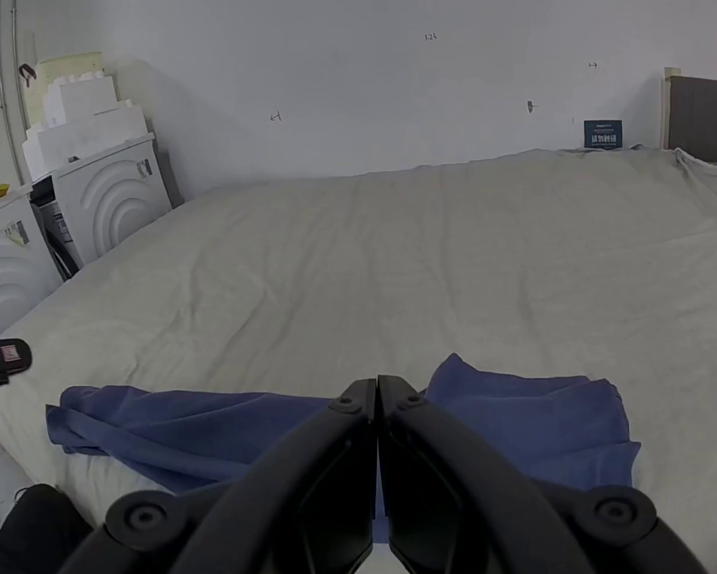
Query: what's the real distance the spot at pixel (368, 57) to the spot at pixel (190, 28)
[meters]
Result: about 0.822 m
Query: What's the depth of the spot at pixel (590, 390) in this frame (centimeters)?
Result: about 22.8 cm
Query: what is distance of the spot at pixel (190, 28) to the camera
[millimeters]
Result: about 998 mm
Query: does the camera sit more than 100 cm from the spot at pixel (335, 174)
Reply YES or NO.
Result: YES
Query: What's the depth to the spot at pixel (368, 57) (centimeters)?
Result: about 98.3 cm
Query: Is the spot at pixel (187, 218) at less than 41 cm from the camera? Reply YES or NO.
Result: NO
